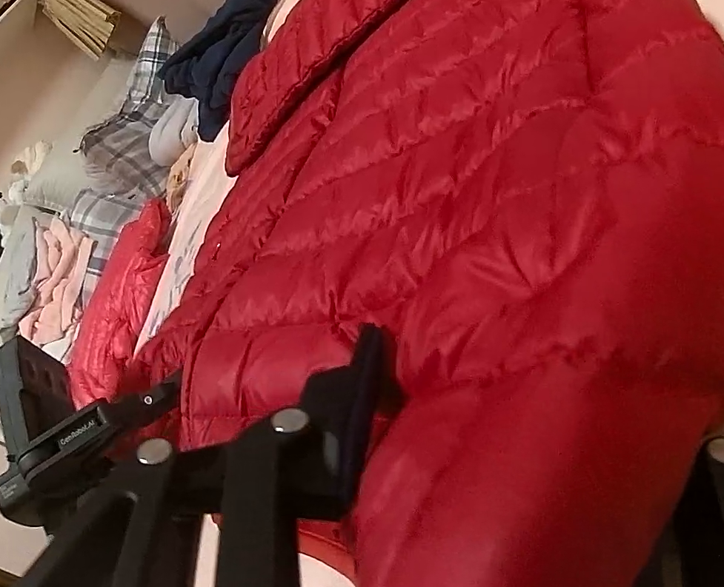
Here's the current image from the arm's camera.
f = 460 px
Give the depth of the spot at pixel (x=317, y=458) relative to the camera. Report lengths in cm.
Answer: It's 8.4 cm away.
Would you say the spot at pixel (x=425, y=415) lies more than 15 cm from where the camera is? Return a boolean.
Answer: false
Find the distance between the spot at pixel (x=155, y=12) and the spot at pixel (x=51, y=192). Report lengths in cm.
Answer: Around 81.2 cm.
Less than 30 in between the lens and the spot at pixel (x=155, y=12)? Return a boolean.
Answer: false
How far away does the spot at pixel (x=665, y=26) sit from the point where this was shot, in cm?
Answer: Roughly 7.8 cm.
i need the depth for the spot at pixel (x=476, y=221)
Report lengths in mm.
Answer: Approximately 104 mm.
